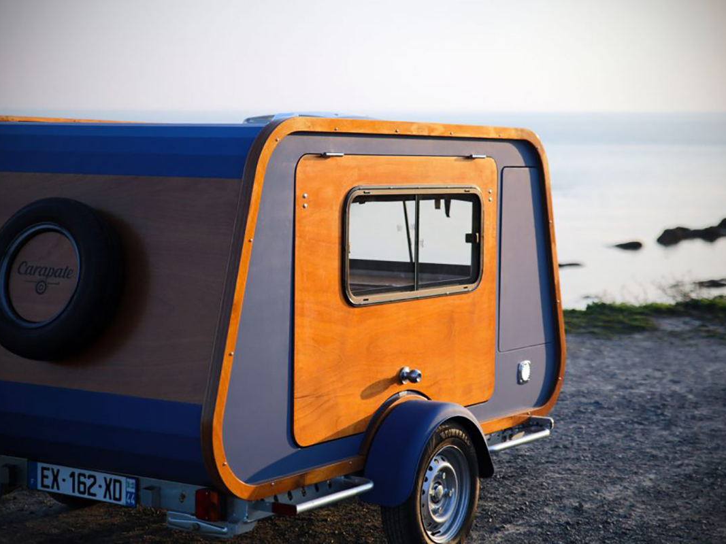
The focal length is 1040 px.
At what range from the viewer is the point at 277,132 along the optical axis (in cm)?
497

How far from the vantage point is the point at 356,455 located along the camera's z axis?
18.5 ft

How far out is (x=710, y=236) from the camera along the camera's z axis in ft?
66.7

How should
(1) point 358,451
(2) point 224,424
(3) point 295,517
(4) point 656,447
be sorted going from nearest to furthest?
1. (2) point 224,424
2. (1) point 358,451
3. (3) point 295,517
4. (4) point 656,447

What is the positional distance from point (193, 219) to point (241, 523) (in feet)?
4.81

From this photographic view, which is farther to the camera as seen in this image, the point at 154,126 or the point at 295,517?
the point at 295,517

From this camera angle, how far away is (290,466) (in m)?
5.22

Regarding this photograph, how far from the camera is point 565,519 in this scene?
6.75m

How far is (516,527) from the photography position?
659cm

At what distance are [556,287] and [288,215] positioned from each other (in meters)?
2.75

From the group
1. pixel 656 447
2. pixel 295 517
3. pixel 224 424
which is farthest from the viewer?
pixel 656 447

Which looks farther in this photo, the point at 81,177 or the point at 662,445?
the point at 662,445

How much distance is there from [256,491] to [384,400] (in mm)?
1099

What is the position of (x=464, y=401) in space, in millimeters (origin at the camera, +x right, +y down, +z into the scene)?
(629, 805, 6477)

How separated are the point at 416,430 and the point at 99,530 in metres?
2.14

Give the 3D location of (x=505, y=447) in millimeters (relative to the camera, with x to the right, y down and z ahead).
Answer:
(914, 1126, 6706)

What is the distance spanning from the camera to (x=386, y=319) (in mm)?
5800

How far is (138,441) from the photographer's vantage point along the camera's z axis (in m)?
5.03

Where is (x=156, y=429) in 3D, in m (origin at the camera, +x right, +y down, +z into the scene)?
(-0.98, 0.74, 4.94)

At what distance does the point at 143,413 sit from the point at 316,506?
983mm

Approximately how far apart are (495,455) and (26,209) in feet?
14.5

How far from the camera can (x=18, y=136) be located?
5.71 metres

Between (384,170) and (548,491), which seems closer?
(384,170)
